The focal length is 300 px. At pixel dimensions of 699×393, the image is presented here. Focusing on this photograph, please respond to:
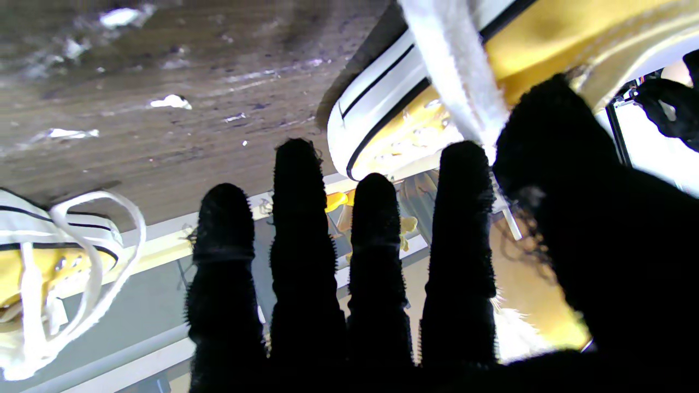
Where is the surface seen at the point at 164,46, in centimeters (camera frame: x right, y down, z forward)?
(-5.0, -4.2, 8.1)

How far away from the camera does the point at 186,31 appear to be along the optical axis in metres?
0.078

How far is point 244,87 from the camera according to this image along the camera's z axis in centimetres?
11.5

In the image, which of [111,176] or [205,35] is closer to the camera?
[205,35]

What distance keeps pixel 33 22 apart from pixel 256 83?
2.47 inches

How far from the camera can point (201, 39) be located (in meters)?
0.082

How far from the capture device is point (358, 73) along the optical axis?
0.136 meters

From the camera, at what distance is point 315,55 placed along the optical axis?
4.31 inches

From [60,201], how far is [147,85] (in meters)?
0.130

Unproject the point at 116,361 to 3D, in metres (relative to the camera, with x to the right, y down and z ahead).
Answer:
(-0.289, 0.201, 0.368)

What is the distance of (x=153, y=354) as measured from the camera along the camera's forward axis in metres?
0.383

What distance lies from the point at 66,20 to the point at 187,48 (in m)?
0.026

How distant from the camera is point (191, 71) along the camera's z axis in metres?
0.095

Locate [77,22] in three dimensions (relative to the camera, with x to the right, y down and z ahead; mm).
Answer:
(-60, -40, 65)

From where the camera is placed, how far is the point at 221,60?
95 millimetres

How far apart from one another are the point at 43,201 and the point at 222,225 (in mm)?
146

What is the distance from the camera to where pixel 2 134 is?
9.3 cm
